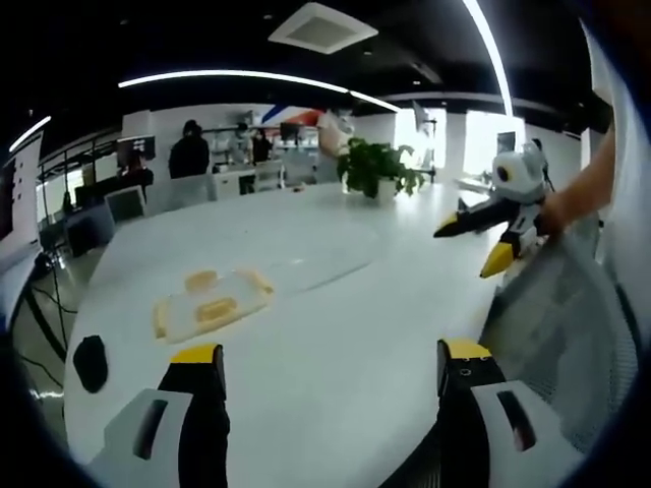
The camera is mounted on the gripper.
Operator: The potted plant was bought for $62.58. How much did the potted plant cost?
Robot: $62.58
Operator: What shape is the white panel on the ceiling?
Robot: Square or rectangular
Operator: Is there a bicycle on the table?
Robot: No
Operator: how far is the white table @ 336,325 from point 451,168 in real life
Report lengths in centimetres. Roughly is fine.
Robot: 574cm
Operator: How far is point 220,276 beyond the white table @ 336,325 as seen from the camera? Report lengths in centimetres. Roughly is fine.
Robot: 10cm
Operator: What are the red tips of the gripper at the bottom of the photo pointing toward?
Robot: The tips are yellow, not red; they point toward the table.
